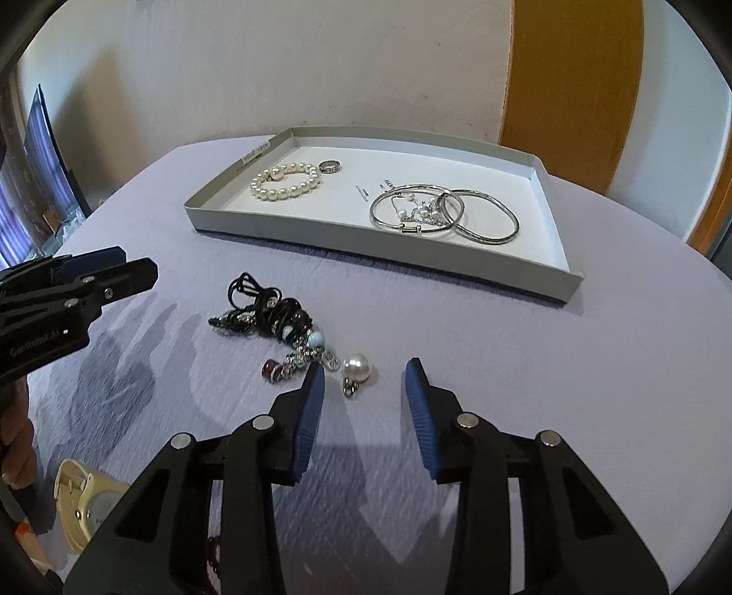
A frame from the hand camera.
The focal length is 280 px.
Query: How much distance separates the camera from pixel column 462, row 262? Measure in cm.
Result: Close to 15cm.
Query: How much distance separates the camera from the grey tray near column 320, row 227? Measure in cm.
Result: 17cm or so.
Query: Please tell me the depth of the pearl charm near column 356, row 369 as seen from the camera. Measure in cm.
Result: I'd estimate 12cm.
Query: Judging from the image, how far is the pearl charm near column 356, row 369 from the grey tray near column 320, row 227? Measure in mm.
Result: Around 88mm.
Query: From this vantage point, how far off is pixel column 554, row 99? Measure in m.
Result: 0.20m from the camera.
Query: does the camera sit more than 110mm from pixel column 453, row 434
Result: No
